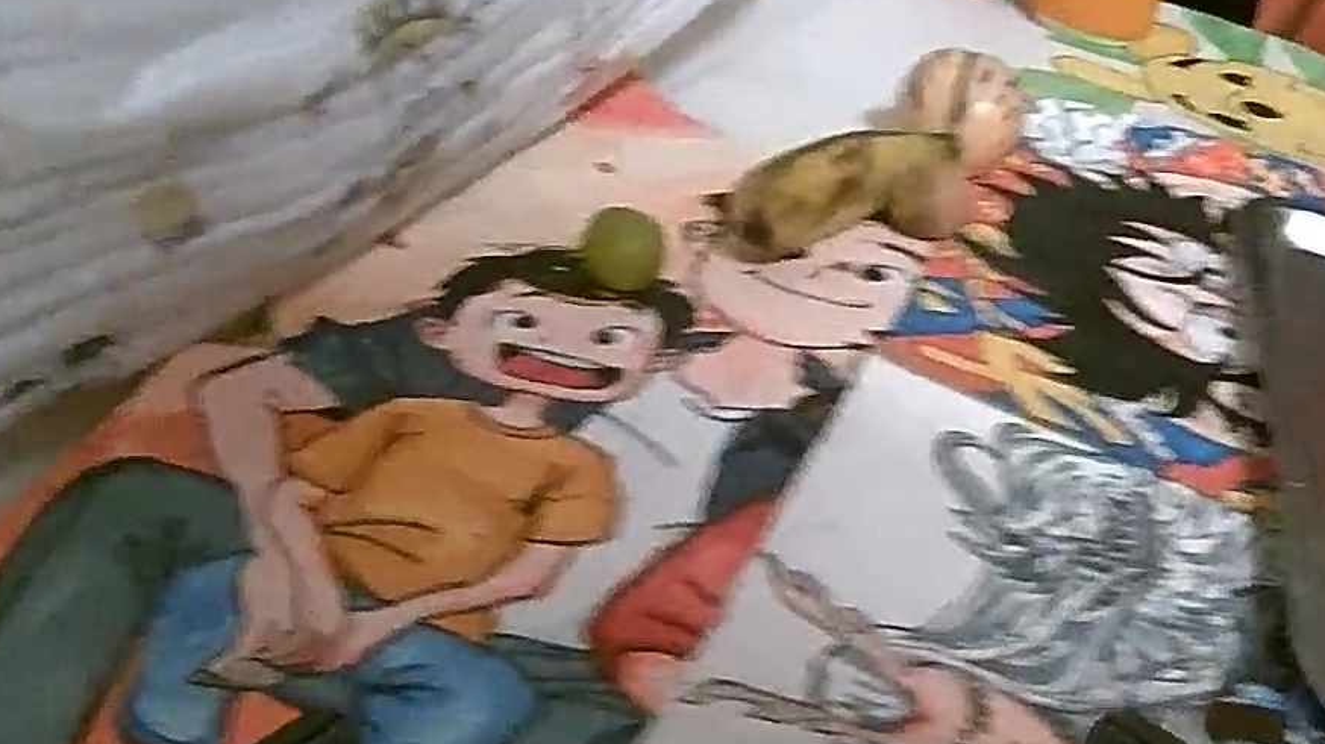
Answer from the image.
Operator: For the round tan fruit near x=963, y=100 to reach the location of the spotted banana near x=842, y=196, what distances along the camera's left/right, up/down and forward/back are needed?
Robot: 5.0cm left, then 4.6cm down, then 3.2cm back.
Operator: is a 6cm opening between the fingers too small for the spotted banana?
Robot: No.
